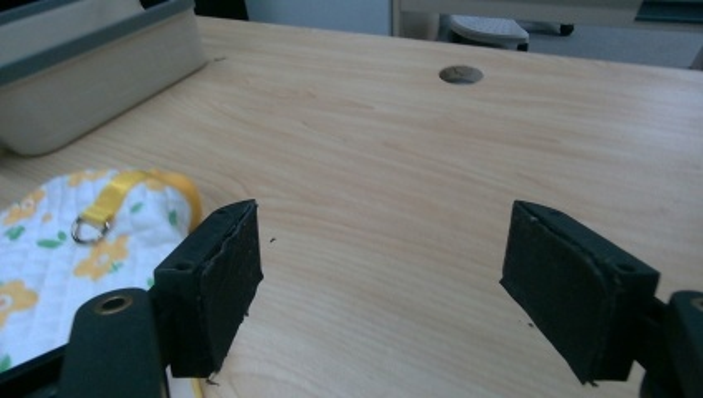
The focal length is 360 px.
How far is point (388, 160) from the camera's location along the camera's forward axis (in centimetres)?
31.2

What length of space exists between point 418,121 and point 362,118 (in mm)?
56

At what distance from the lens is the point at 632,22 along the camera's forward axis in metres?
1.079

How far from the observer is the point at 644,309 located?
6.3 centimetres

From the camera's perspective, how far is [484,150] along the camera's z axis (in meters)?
0.311

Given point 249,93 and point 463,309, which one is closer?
point 463,309

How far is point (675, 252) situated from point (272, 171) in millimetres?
290

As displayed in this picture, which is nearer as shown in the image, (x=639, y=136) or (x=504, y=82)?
(x=639, y=136)

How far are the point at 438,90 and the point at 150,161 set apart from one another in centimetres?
30.2

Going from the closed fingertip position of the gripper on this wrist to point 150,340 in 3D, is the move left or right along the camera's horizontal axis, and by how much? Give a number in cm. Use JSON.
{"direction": "left", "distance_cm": 3.9}

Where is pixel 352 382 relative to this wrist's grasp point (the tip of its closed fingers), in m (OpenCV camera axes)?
(-0.008, 0.087, 0.071)

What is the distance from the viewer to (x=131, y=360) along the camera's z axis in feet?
0.162

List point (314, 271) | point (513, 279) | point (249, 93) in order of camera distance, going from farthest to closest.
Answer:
point (249, 93)
point (314, 271)
point (513, 279)

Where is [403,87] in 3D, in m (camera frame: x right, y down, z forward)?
(0.059, -0.125, 0.404)

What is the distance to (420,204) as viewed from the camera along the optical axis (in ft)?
0.889

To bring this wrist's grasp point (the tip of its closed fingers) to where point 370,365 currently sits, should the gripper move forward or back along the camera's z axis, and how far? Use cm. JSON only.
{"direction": "forward", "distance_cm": 7.7}

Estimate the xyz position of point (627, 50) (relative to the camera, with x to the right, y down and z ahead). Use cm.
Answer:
(124.4, -66.6, 160.8)

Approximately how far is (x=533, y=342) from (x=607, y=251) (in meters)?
0.147

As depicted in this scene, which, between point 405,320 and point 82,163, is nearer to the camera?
point 405,320

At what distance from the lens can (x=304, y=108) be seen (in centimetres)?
38.8

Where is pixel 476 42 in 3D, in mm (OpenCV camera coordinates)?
(607, -755, 1732)

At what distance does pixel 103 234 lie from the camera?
204mm

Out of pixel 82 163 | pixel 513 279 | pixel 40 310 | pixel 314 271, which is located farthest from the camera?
pixel 82 163

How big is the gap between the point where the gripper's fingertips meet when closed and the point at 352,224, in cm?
15.0

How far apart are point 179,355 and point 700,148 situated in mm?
391

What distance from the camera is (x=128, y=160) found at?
1.130 feet

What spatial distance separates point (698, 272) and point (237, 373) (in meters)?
0.271
